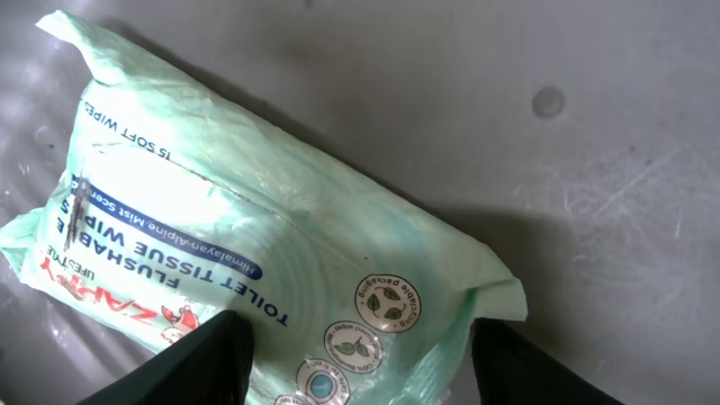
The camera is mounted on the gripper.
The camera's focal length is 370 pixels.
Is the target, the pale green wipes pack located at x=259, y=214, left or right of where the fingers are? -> left
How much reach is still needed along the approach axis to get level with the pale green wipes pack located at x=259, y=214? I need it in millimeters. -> 6 millimetres
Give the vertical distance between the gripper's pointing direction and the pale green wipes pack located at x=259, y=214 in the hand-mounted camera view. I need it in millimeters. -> 32 millimetres up
